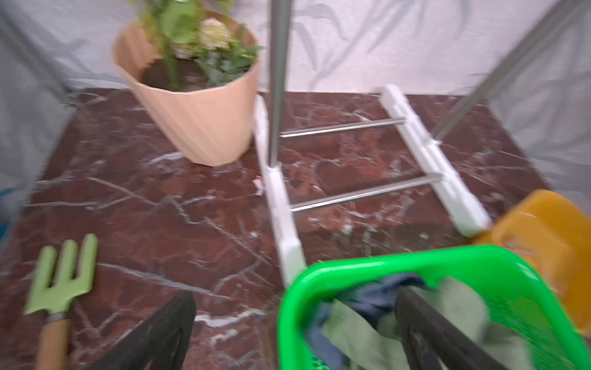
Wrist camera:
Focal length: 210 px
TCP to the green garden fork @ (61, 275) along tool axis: 14.6 cm
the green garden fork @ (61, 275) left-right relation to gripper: left
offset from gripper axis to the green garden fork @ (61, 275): 33.3 cm to the left, 15.4 cm down
